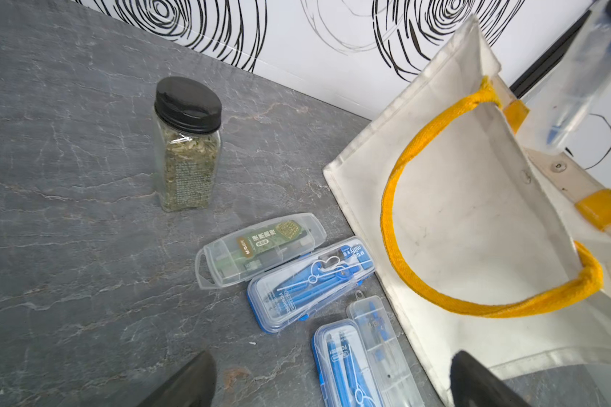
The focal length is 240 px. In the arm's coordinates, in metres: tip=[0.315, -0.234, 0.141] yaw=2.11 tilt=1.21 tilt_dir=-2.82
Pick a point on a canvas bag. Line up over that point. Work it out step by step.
Canvas bag: at (483, 233)
Going straight down, the gripper lands at: (248, 396)
Gap right in the image ≈ 0.194 m
Gap up in the image ≈ 0.135 m
Image right, in the arm's axes = (cos(yaw), sin(yaw)) = (cos(2.11), sin(2.11)) = (-0.513, 0.858)
Image up, in the arm's axes = (-sin(yaw), cos(yaw)) = (-0.858, -0.513)
Move = gap right × image right + gap up × image up = 0.194 × (-0.513, 0.858) + 0.135 × (-0.858, -0.513) = (-0.215, 0.097) m
New position = tip + move = (0.315, -0.234) + (-0.215, 0.097) = (0.100, -0.137) m
Length of the move = √((-0.215)² + 0.097²) = 0.236 m
Lined up to begin with (within 0.02 m)? 0.236 ≥ 0.02, so no
